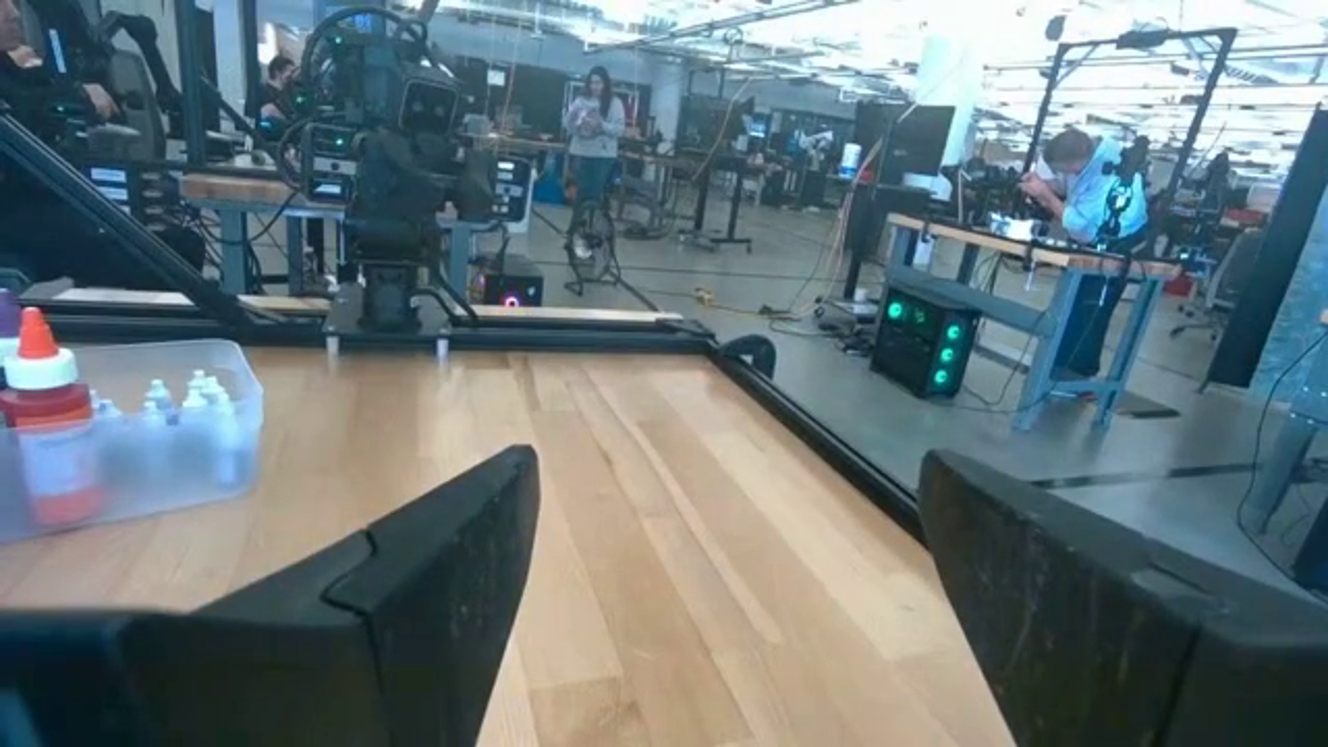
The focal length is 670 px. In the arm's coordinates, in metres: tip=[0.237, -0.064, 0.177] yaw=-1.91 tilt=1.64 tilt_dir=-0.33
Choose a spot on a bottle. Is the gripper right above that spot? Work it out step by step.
Bottle: pixel (44, 401)
Where the gripper would land: below the image
Offset right in the image ~ -0.324 m
Offset up in the image ~ 0.229 m
Image right, in the arm's axes = (cos(yaw), sin(yaw)) = (cos(-1.91), sin(-1.91)) = (-0.333, -0.943)
Image up, in the arm's axes = (-sin(yaw), cos(yaw)) = (0.943, -0.333)
Move = offset right * image right + offset up * image up = -0.324 * (-0.333, -0.943) + 0.229 * (0.943, -0.333) = (0.324, 0.229) m
New position = tip + move = (0.237, -0.064) + (0.324, 0.229) = (0.561, 0.165) m
Distance to move = sqrt(0.324**2 + 0.229**2) = 0.397 m
Lined up (within 0.02 m)? 0.397 >= 0.02, so no
